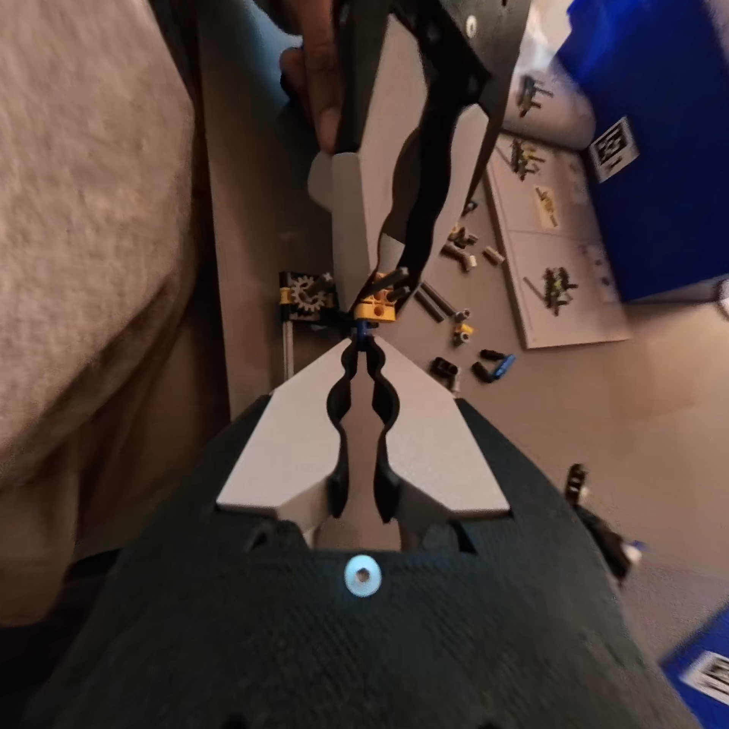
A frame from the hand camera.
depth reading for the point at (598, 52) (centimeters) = 27
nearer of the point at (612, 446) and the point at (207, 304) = point at (207, 304)
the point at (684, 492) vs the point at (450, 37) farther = point at (684, 492)
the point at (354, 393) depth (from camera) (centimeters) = 17
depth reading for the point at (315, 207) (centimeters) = 19
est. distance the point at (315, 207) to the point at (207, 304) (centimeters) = 9
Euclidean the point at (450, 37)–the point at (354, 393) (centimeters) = 16
